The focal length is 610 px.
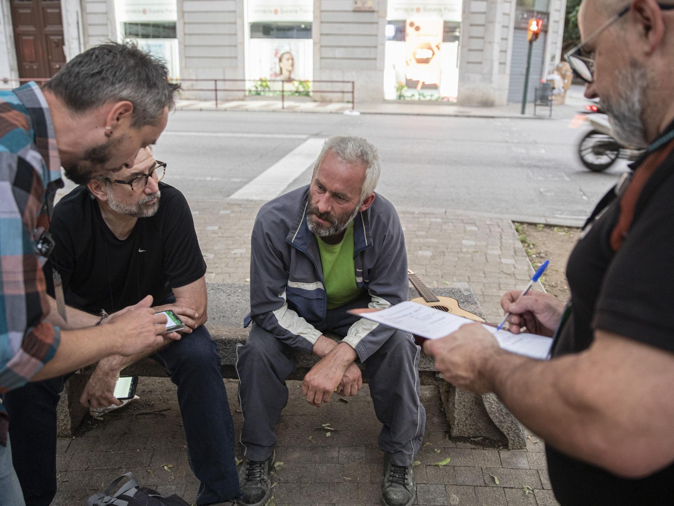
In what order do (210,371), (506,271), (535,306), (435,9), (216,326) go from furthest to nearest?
1. (435,9)
2. (506,271)
3. (216,326)
4. (210,371)
5. (535,306)

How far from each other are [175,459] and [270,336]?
0.81 meters

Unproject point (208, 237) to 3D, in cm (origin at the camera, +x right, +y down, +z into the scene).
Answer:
(-134, -17, 635)

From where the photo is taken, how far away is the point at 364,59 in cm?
2237

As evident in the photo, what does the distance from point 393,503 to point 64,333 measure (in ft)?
5.48

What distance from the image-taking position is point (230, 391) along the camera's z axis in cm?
368

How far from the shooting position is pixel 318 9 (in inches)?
869

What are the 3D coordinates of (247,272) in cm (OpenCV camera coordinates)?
(-80, 18, 550)

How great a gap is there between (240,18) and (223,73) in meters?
2.08

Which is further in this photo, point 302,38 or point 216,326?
point 302,38

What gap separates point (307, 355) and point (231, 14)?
21926 mm

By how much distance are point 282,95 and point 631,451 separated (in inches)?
849

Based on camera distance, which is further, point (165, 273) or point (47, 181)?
point (165, 273)

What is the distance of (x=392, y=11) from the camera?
73.5 feet

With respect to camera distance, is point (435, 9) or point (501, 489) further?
point (435, 9)

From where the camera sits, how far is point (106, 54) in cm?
176

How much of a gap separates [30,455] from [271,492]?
1039 mm

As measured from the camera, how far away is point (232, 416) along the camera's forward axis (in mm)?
3257

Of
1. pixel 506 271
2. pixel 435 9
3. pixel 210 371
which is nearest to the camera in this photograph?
pixel 210 371

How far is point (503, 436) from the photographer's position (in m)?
3.12

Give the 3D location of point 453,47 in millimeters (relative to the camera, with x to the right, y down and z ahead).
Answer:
(4294, -7551, 22654)

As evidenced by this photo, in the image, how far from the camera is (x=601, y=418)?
3.60ft

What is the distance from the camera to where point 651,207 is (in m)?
1.12
